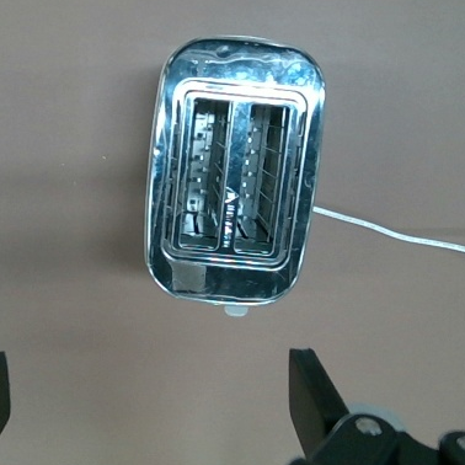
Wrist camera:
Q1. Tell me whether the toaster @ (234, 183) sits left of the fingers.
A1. no

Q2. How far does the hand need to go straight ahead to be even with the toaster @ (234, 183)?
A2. Looks like 275 millimeters.

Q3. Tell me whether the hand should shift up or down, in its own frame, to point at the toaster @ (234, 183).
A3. You'd move up.

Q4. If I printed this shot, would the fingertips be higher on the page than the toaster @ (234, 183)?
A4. No.

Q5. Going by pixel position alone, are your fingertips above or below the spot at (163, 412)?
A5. In the photo, the fingertips are above the spot at (163, 412).

